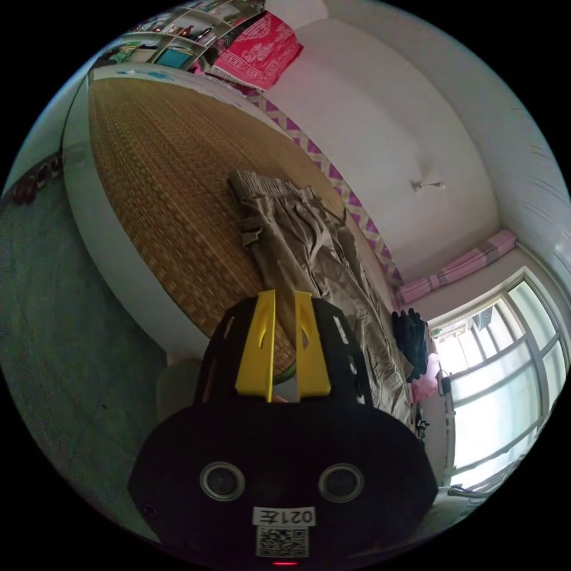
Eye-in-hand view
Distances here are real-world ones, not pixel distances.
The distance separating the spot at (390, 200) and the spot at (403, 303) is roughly 5ft.
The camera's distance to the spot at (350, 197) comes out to 6ft.
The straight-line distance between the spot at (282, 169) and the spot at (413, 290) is 8ft.
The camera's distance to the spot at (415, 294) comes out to 7ft.
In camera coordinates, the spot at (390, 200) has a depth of 6ft.
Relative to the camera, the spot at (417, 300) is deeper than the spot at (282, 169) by 5ft.
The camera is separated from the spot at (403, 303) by 7ft.
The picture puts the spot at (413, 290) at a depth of 7ft.
